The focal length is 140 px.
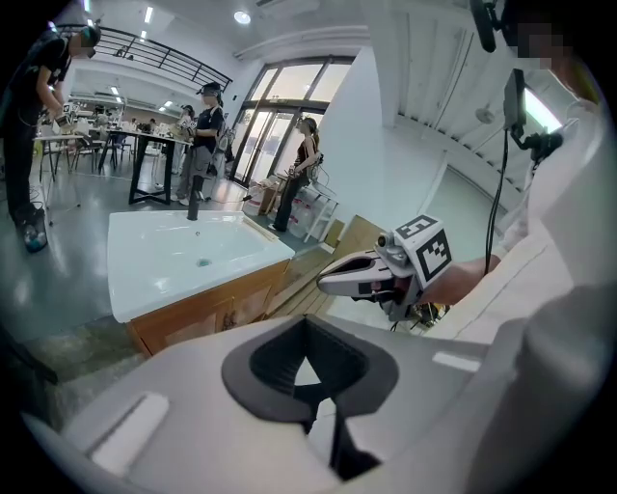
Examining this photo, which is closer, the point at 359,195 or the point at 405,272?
the point at 405,272

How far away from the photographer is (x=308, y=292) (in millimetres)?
1476

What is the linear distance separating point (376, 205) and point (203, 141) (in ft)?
8.39

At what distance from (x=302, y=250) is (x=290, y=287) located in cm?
69.8

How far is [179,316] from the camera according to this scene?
0.26 metres

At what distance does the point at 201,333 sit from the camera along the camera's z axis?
0.36 meters

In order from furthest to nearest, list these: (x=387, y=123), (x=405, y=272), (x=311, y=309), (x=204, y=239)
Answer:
(x=387, y=123) → (x=311, y=309) → (x=204, y=239) → (x=405, y=272)

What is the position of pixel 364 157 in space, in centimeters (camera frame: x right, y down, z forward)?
(96.5, -147.2, 211.8)

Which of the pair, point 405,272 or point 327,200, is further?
point 327,200

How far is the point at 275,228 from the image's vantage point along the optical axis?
2.14 meters

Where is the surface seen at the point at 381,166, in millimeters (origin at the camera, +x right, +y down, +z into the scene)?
(1206, -1292, 2043)

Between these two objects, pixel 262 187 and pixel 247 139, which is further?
pixel 247 139

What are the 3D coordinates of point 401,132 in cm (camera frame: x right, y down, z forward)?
(155.7, -186.8, 178.3)

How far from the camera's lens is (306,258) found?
194.5 cm

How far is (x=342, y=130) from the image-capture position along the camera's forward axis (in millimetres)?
2167

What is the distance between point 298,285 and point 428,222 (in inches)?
51.17

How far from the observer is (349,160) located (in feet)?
7.31

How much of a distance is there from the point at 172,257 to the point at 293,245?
1550 mm

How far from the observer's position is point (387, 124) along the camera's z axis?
182.9 centimetres

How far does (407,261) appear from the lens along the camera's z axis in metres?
0.17

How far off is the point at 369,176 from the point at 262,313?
243.0cm

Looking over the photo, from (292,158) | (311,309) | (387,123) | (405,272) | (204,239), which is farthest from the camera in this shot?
(292,158)

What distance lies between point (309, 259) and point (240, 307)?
4.965 feet
